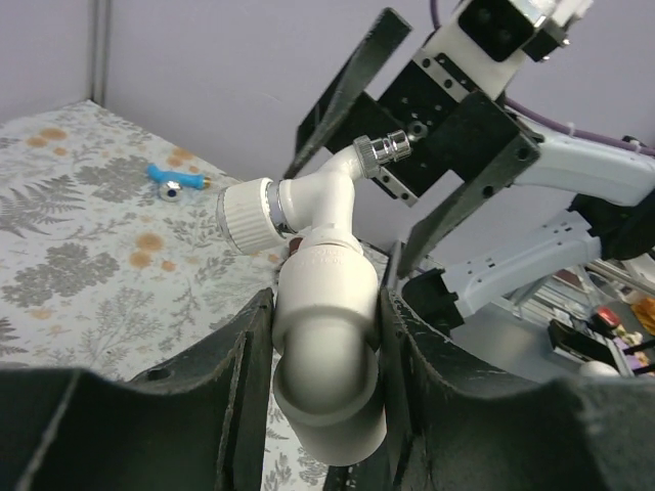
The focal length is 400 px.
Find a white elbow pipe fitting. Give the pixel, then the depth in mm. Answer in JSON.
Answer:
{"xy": [328, 349], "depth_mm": 117}

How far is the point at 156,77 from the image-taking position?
2.666 feet

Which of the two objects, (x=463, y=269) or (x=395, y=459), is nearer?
(x=395, y=459)

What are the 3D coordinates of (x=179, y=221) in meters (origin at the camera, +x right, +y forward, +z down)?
(-0.255, 0.662, -0.042)

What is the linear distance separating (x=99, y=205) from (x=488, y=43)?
59.3 cm

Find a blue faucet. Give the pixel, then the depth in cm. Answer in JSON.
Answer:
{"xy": [168, 182], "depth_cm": 67.8}

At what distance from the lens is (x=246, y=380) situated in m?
0.09

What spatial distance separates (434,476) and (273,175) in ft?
2.73

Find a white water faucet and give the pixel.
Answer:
(312,199)

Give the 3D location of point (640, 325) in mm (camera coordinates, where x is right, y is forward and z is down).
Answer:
(788, 1020, 204)

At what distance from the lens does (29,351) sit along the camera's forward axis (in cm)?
42.4

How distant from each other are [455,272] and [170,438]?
0.54 m

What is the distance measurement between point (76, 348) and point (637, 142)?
671 millimetres

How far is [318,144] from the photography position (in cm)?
23.8

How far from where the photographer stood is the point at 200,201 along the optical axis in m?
0.72

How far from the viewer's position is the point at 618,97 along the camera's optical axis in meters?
0.64

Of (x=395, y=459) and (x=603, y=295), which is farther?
(x=603, y=295)

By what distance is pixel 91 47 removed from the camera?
78.9 centimetres

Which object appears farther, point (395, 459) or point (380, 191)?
point (380, 191)

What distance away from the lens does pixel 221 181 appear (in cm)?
79.7
